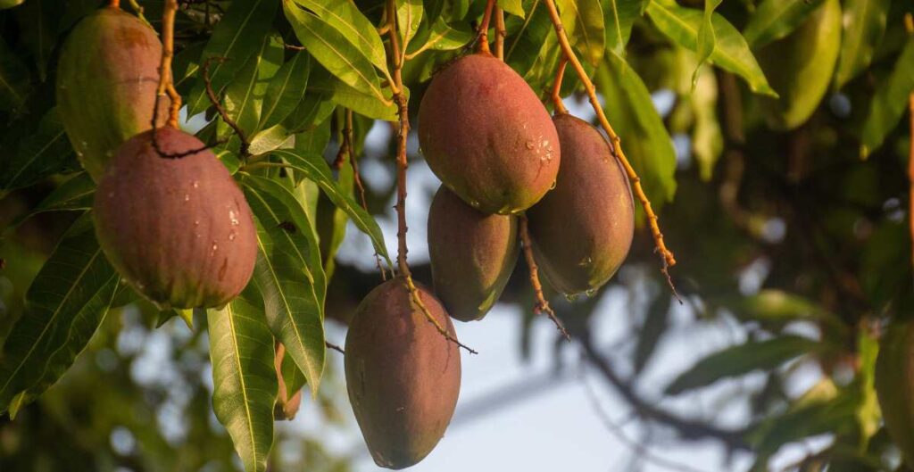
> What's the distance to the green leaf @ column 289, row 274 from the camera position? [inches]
Somewhere near 49.5 in.
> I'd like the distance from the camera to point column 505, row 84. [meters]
I'd say 1.196 m.
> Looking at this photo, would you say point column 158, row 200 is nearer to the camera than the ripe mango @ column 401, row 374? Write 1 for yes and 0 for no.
1
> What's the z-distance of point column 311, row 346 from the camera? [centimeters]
Approximately 123.0 cm.
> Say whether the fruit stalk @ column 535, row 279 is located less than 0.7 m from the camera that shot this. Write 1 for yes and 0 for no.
0
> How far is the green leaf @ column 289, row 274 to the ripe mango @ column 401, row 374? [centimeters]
~11.2 cm
